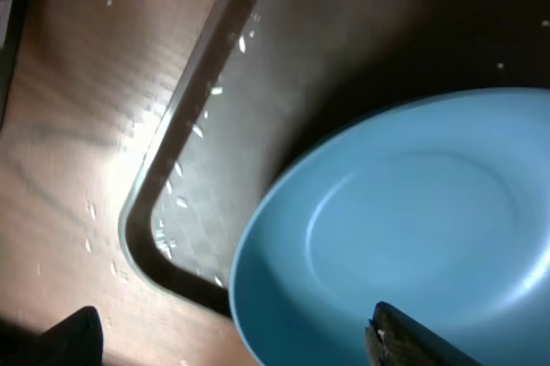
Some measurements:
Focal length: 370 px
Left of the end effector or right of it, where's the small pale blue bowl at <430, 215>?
right
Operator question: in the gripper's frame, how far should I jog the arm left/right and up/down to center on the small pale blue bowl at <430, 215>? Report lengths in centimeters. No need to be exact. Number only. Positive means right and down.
(11, 2)
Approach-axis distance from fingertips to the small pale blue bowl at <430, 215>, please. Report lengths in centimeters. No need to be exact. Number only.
11
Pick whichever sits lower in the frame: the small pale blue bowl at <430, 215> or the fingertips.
the fingertips
